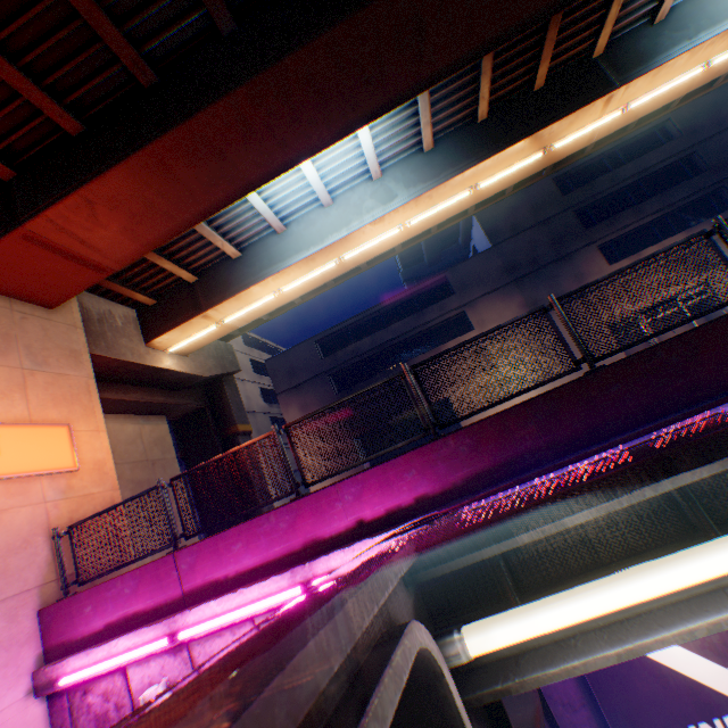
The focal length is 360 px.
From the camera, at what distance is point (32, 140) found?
7.25 metres

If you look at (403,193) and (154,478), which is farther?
(154,478)

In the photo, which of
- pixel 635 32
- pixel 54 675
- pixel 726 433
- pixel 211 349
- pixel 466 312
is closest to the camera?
pixel 726 433

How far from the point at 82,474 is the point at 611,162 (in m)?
34.7

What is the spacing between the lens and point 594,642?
3.84 ft

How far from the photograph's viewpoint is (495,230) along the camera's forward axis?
26.7m

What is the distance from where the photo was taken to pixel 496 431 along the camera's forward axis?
5145 millimetres

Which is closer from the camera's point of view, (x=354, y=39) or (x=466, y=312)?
(x=354, y=39)

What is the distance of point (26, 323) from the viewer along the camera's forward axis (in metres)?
8.59

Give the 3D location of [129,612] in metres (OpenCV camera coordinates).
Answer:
(-3.89, 4.12, 6.03)

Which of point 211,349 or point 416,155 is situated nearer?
point 416,155

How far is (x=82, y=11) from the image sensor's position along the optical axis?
5695 mm

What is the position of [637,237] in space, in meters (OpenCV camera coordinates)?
(18.80, -8.72, 25.02)

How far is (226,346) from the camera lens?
17984mm

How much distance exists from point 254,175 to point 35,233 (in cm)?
450

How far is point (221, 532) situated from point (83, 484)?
4596 mm

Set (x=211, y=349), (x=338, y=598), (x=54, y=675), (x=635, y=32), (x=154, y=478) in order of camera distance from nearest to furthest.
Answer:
(x=338, y=598), (x=54, y=675), (x=635, y=32), (x=154, y=478), (x=211, y=349)

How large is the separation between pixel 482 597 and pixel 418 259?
5453cm

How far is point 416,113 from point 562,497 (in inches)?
461

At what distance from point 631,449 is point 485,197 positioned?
10650 millimetres

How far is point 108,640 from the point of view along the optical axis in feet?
19.1

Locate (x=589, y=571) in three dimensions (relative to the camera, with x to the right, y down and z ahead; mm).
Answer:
(788, 724, 1270)

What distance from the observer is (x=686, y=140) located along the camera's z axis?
80.6ft
